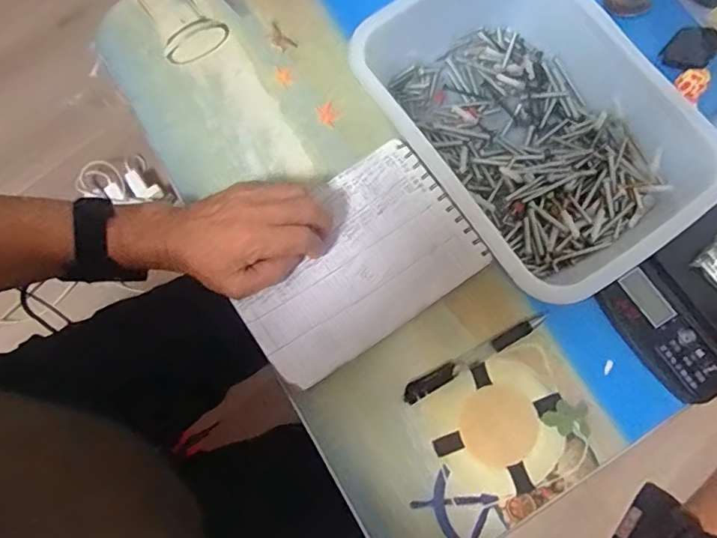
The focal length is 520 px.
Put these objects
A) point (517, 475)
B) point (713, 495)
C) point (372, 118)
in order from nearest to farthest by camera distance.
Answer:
point (713, 495) → point (517, 475) → point (372, 118)

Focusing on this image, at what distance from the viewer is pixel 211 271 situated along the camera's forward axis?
16.14 inches

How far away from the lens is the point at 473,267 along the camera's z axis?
44.4 cm

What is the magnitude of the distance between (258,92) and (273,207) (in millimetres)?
150

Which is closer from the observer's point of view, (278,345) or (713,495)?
(713,495)

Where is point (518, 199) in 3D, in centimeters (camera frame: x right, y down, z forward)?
(14.1, -6.1, 45.8)

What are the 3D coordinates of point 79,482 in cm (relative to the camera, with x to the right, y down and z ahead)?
(-18.9, 14.4, 35.2)

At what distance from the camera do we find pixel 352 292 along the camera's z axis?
442 mm

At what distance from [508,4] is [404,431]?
0.397 m

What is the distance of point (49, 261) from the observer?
0.383 metres

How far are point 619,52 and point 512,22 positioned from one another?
0.104 metres

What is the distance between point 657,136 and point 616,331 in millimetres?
173

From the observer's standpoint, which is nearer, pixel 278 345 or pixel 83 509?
pixel 83 509

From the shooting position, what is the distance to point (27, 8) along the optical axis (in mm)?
1058

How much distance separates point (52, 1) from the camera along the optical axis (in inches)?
42.10

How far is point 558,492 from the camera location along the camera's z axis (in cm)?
40.8

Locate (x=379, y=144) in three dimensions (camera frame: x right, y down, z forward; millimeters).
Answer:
(19, -113, 475)

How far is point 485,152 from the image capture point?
18.60 inches

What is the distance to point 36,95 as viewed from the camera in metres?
1.012

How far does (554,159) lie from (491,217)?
0.079 metres

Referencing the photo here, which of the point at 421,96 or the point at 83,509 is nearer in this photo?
the point at 83,509

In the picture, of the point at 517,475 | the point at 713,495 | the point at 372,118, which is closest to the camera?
the point at 713,495

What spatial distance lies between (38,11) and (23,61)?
11.1cm
